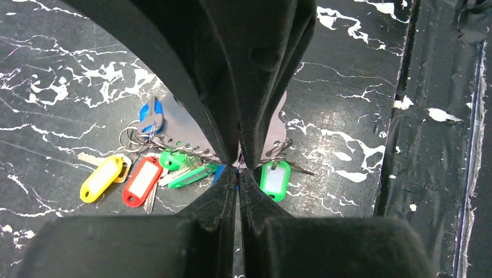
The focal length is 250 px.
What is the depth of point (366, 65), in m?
0.24
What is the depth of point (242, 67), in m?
0.07
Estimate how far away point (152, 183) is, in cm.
22.1
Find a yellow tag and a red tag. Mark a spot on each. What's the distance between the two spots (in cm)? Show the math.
Yellow tag: at (101, 178), depth ≈ 22.0 cm
Red tag: at (147, 173), depth ≈ 22.4 cm
Offset across the image ≈ 3.9 cm
Depth offset = 22.4 - 22.0 = 0.4 cm
Distance = sqrt(offset across the image^2 + depth offset^2) = sqrt(3.9^2 + 0.4^2) = 3.9 cm
